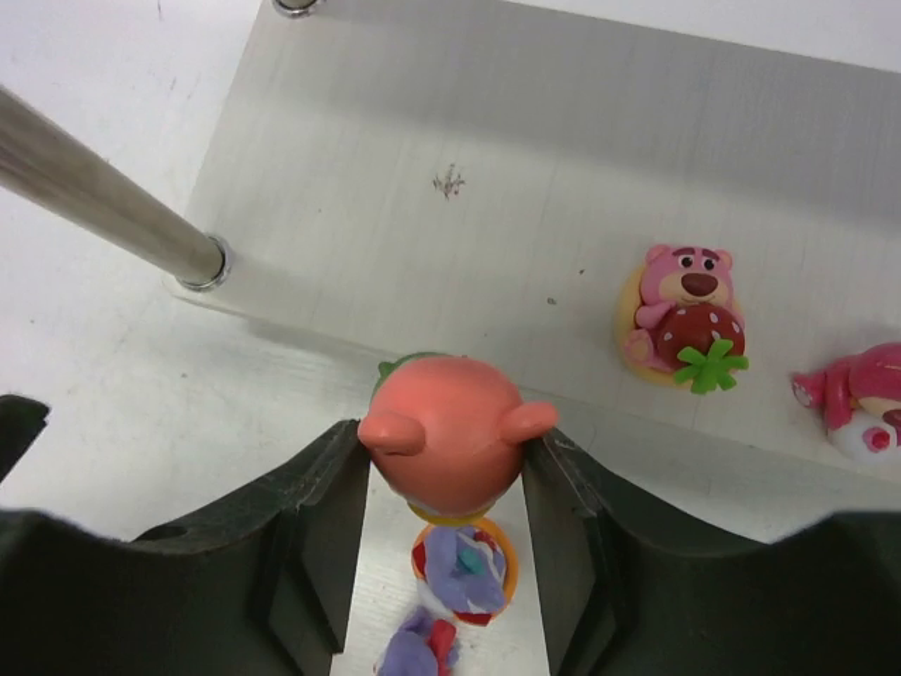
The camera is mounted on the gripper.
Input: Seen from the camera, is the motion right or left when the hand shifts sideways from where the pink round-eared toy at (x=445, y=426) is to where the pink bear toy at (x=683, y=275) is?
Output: Right.
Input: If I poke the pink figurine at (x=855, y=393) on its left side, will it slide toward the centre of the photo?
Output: No.
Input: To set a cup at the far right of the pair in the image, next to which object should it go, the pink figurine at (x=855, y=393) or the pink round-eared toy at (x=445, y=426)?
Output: The pink figurine.
